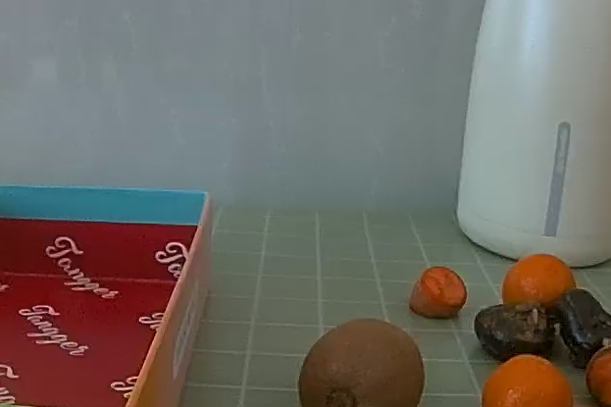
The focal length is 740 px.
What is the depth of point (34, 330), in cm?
37.0
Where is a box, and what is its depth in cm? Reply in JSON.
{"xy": [31, 321], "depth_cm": 37.9}
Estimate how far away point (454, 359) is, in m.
0.366
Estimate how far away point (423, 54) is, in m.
0.561
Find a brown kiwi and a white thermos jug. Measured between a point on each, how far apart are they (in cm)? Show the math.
Brown kiwi: at (364, 375), depth ≈ 28.0 cm
White thermos jug: at (554, 113), depth ≈ 44.4 cm
Gap in the image plane ≈ 20.7 cm
Depth gap = 44.4 − 28.0 = 16.4 cm
Total distance = √(gap in the image plane² + depth gap²) = √(20.7² + 16.4²) = 26.4 cm
